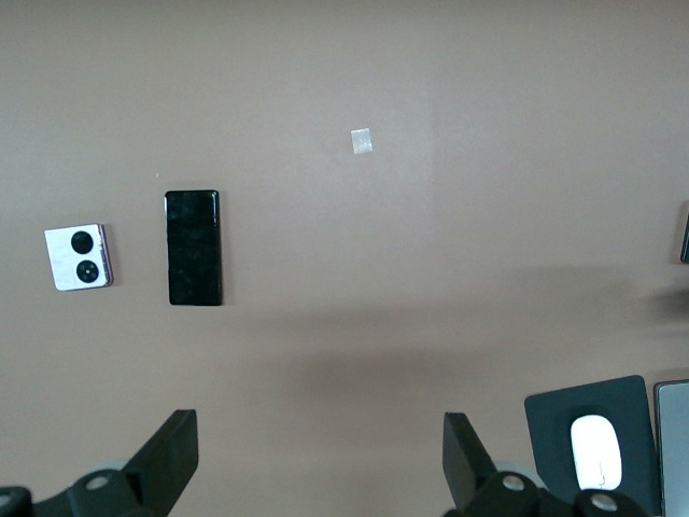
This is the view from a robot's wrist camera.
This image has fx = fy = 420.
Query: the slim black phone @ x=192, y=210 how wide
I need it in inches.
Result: 2.8 inches
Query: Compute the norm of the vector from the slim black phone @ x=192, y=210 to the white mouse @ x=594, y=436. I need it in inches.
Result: 24.2 inches
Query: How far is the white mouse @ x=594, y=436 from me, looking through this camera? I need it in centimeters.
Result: 54.8 centimeters
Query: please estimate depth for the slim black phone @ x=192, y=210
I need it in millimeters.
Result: 556 millimeters
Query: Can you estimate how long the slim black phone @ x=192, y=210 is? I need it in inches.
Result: 6.1 inches
